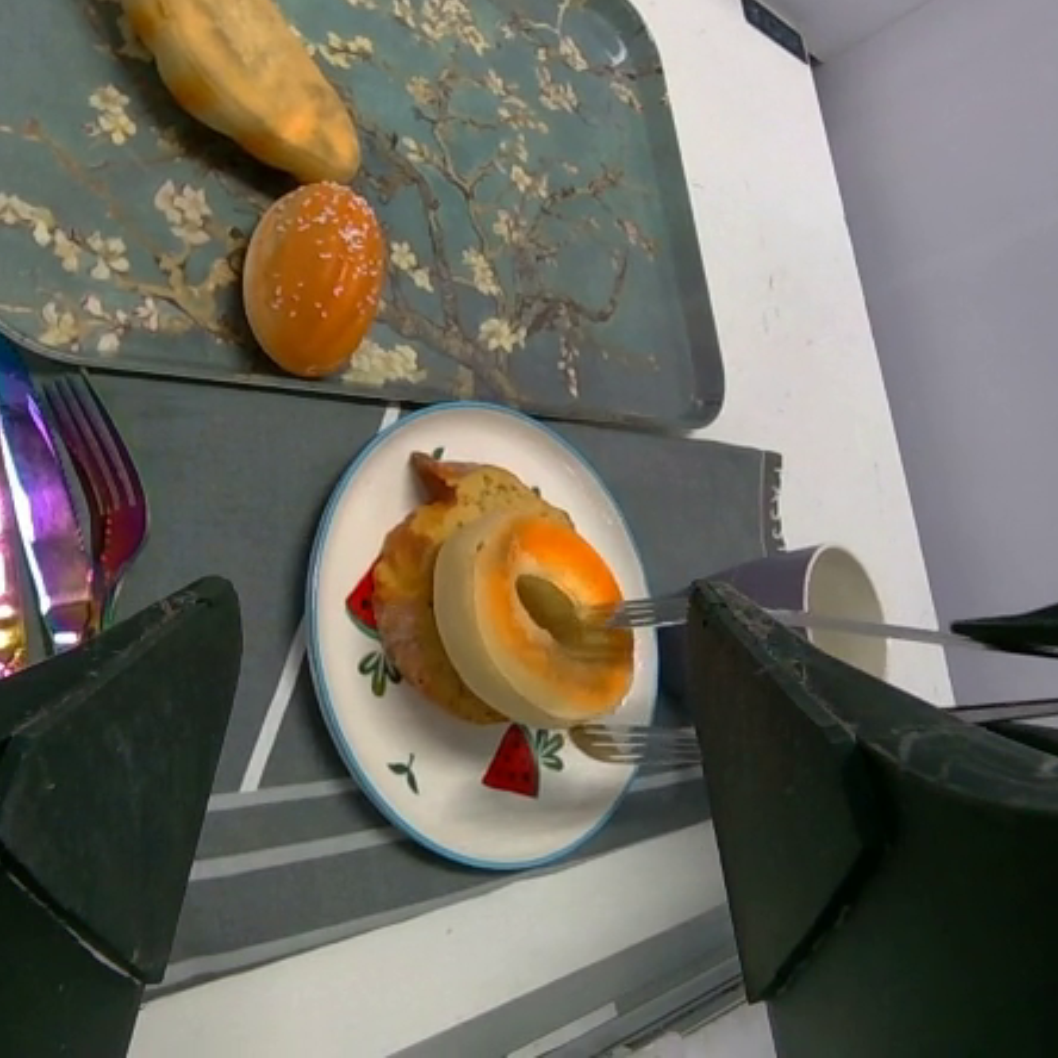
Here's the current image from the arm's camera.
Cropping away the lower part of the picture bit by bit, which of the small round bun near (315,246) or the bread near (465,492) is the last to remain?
the small round bun

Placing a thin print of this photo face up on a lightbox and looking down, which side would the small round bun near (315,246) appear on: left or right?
left

